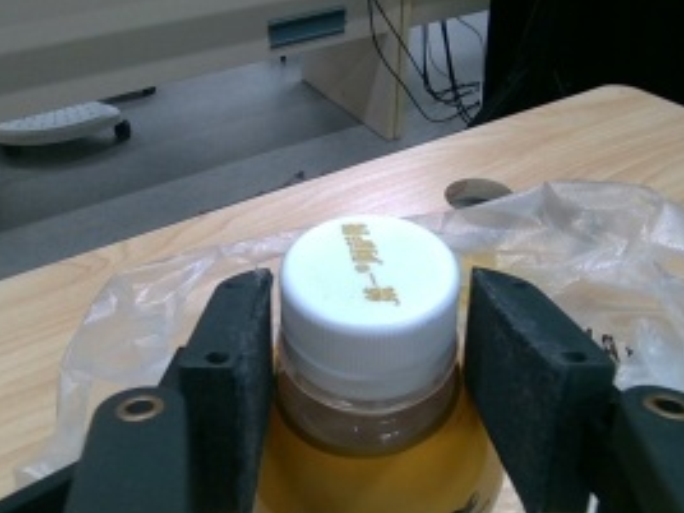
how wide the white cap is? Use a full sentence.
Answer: The estimated width of the white cap is 2.5cm.
